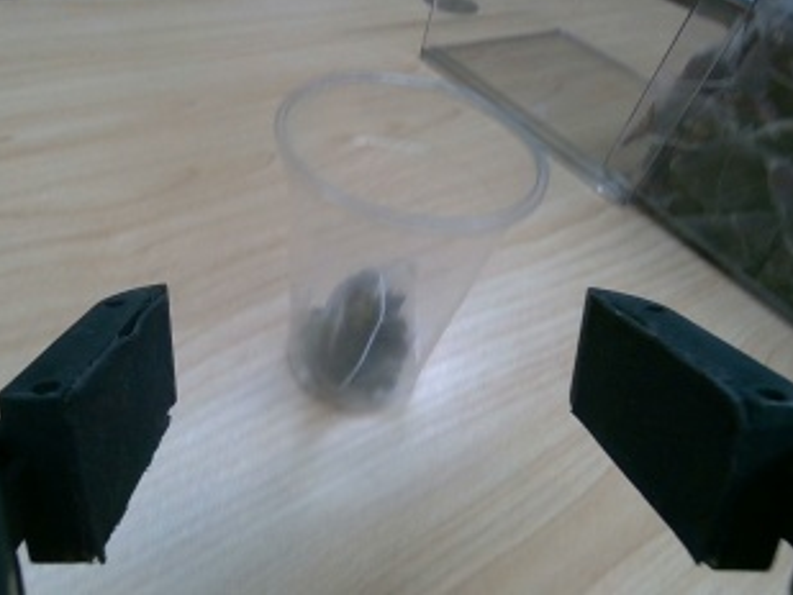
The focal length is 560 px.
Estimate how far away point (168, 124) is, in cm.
29.9
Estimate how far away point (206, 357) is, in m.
0.200
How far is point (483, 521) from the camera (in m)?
0.171
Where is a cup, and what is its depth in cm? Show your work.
Pixel: (419, 173)
Endpoints: (406, 75), (422, 364)
Size in the image = √((422 − 406)² + (364 − 75)²) = 289 px
Real size ≈ 8.8 cm
Distance from the camera = focal length × real size ÷ size in the image = 560 × 8.8 ÷ 289 = 17.1 cm
